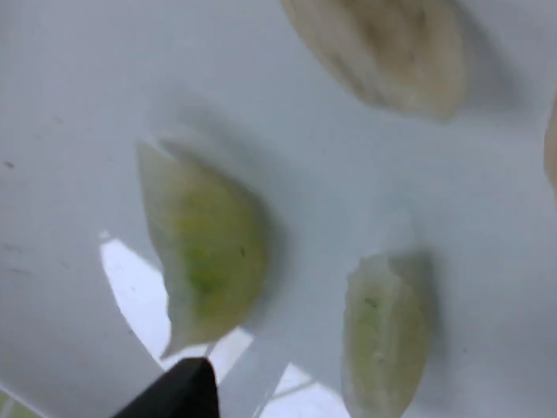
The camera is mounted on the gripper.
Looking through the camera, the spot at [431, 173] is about 180 millimeters away.
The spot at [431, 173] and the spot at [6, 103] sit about 116 millimeters from each other.
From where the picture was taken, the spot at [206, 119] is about 192 millimeters away.
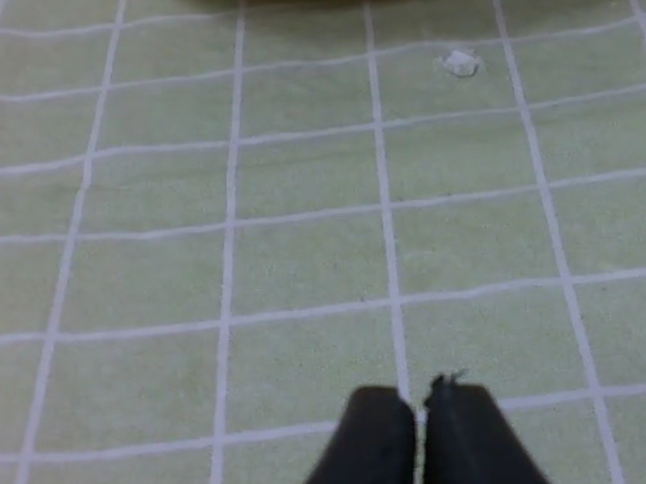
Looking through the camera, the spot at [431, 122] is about 361 millimeters away.
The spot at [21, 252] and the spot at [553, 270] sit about 154 millimeters from each other.
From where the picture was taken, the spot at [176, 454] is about 284 millimeters away.
